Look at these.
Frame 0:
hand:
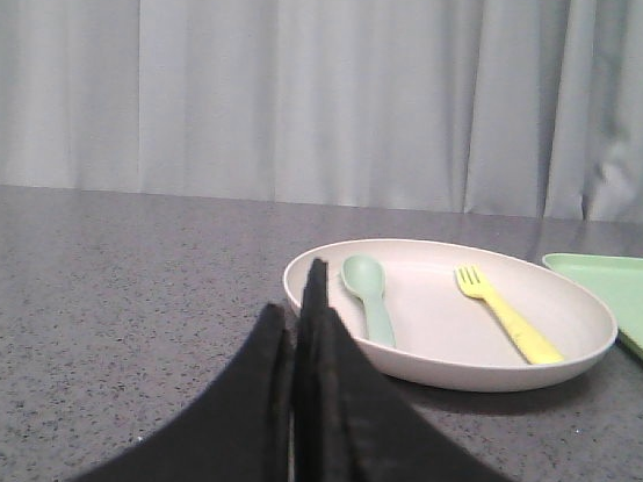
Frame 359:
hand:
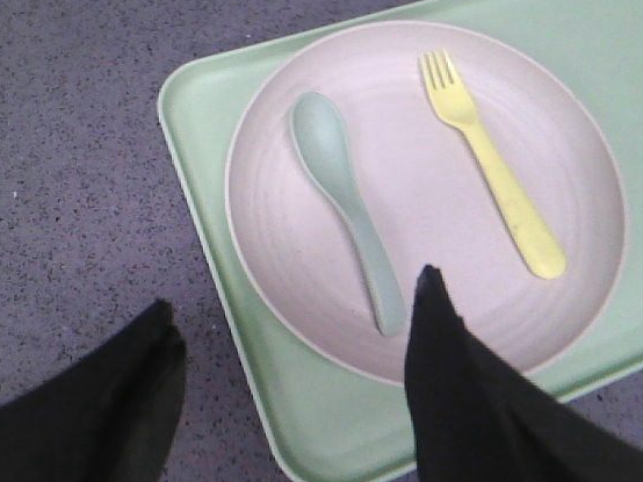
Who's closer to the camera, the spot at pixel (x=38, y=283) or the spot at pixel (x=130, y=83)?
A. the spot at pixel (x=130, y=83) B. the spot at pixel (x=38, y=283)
B
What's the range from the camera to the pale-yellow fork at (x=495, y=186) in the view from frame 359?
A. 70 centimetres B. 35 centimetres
B
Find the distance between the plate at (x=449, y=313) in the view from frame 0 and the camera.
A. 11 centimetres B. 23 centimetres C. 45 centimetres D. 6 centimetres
C
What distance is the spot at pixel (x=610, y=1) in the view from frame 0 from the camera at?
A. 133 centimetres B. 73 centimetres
B
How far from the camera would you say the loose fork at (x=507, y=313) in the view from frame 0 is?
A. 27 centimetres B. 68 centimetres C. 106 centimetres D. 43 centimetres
D
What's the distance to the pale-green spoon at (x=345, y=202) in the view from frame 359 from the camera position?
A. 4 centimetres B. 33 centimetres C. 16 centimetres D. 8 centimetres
B
